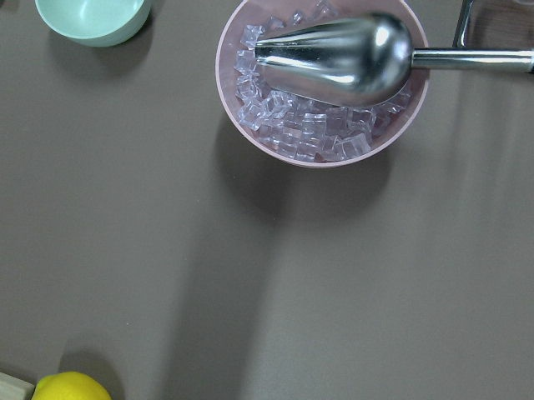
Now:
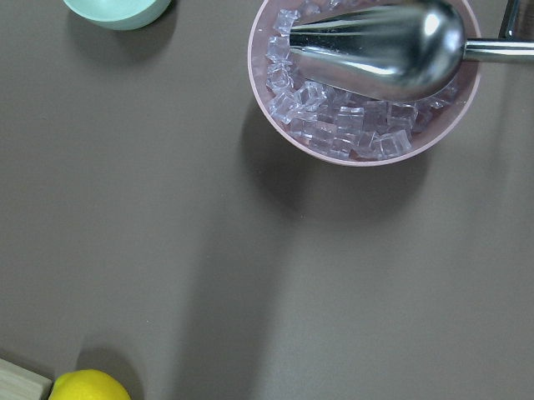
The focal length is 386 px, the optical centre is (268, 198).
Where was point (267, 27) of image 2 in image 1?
[235, 41]
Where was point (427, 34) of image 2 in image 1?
[378, 45]
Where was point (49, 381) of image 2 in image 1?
[31, 385]
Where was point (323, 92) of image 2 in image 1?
[288, 100]
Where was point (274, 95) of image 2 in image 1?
[242, 104]
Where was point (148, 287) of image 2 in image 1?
[128, 290]
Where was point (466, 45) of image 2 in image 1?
[414, 54]
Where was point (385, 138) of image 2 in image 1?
[346, 141]
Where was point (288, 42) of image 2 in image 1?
[254, 54]
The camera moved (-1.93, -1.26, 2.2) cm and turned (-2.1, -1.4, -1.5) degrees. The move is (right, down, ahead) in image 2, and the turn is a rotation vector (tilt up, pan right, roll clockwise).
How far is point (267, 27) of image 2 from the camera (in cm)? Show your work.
In image 1: (235, 41)
Lens distortion: small
With the camera's turn undone = (235, 41) rotated by (2.1, 1.4, 1.5) degrees = (248, 24)
Parallax in x = 248 - 267 = -19 px
Pixels from centre = 248 - 268 = -20 px
Depth = (focal length × move right - pixels from centre × move ahead) / parallax = (386 × (-1.93) - (-20) × 2.2) / (-19) = (-744.98 - (-44)) / (-19) = -700.98 / (-19) = 36.9 cm
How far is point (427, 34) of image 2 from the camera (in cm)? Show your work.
In image 1: (378, 45)
Lens distortion: small
With the camera's turn undone = (378, 45) rotated by (2.1, 1.4, 1.5) degrees = (394, 30)
Parallax in x = 394 - 427 = -33 px
Pixels from centre = 394 - 268 = 126 px
Depth = (focal length × move right - pixels from centre × move ahead) / parallax = (386 × (-1.93) - 126 × 2.2) / (-33) = (-744.98 - 277.2) / (-33) = -1022.18 / (-33) = 31.0 cm
